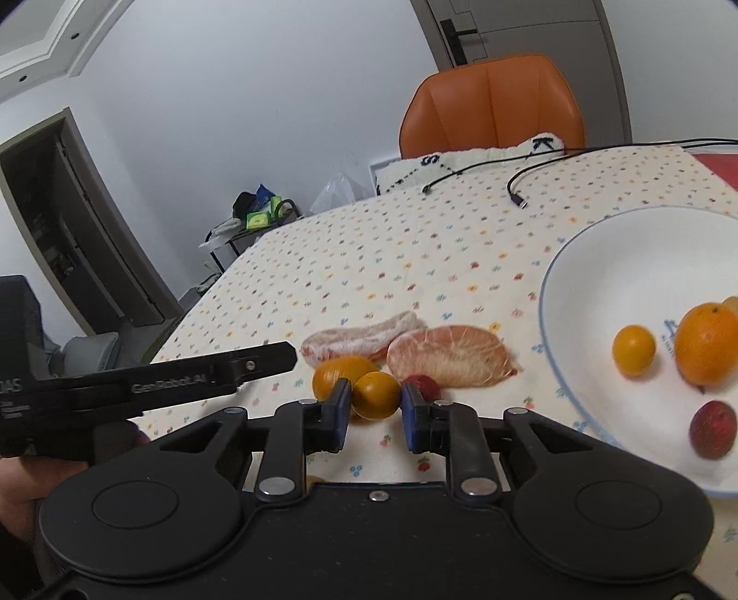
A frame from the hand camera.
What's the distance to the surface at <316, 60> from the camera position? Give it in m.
1.360

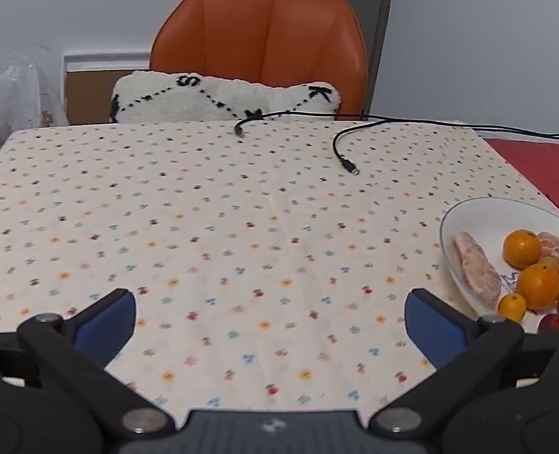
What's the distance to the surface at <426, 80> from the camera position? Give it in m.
1.523

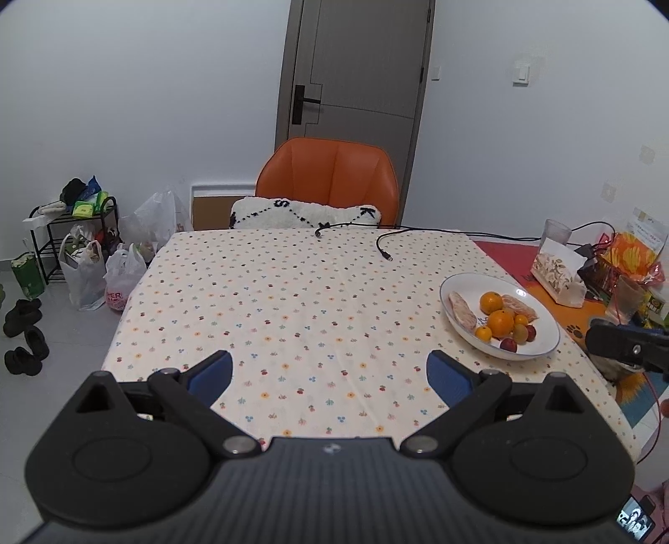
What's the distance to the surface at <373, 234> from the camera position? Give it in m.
0.694

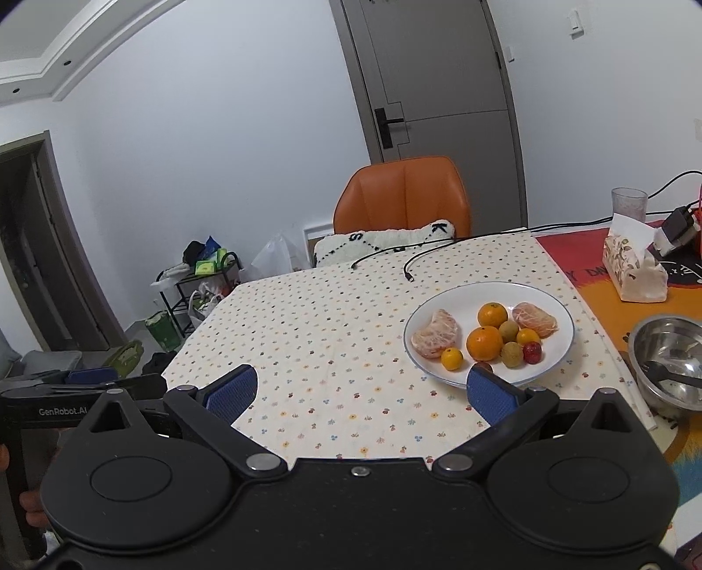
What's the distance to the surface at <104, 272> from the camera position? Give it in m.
2.202

